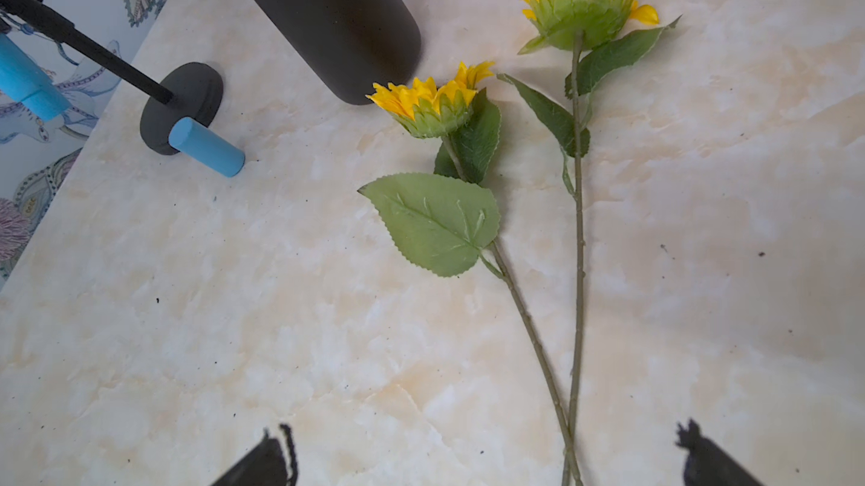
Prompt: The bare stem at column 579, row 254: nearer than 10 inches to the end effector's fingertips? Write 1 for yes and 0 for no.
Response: 1

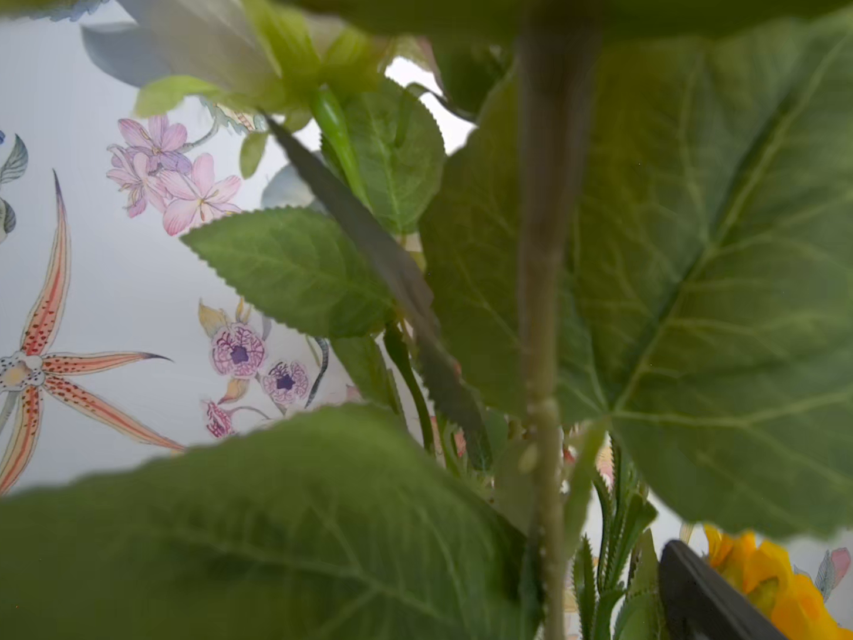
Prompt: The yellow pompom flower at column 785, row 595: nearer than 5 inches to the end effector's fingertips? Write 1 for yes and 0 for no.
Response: 1

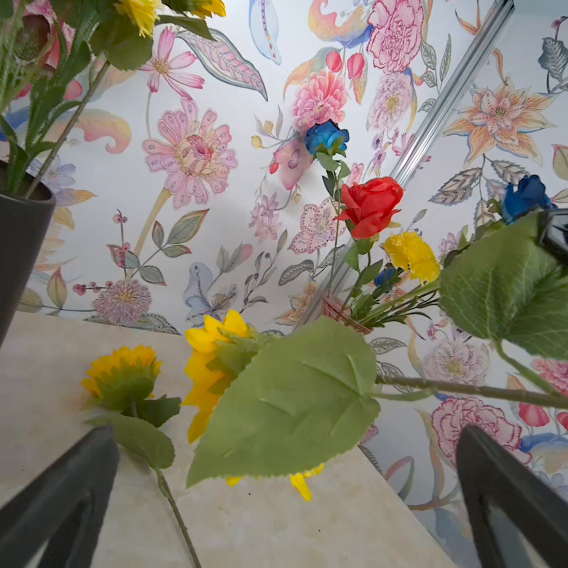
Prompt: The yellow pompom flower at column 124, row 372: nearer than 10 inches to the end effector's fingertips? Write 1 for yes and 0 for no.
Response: 0

